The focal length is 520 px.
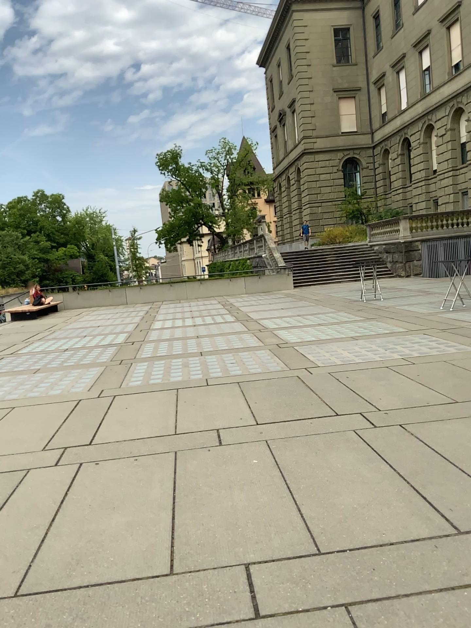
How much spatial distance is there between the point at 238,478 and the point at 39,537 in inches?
50.8

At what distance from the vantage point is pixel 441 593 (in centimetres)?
224

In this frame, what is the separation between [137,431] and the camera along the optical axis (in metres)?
4.74

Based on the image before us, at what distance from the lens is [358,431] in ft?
14.0

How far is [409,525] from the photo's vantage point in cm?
280

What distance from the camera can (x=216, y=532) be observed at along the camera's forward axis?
2.89 metres

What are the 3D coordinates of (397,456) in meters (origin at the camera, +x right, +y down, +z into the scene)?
(1.15, 1.03, 3.73)

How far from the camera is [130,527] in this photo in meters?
3.02

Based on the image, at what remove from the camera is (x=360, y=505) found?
3057mm

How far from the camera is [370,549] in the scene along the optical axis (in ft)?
8.54

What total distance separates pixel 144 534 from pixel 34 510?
876mm

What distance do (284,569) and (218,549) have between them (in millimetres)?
390

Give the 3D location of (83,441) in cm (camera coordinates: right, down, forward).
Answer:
(-134, 113, 457)

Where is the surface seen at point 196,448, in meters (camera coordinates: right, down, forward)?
(-0.32, 1.10, 4.20)

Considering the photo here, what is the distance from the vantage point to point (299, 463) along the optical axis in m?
3.73
